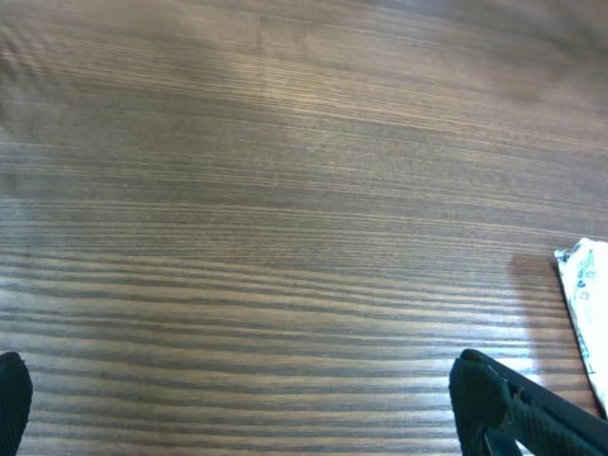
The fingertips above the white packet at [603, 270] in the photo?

No.

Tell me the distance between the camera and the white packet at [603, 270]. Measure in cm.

The white packet at [603, 270] sits about 24.2 centimetres away.

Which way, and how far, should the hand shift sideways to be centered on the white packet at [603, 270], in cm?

Roughly 21.5 centimetres to the right for the white packet at [603, 270].

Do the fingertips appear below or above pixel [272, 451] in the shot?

In the shot, the fingertips are above pixel [272, 451].

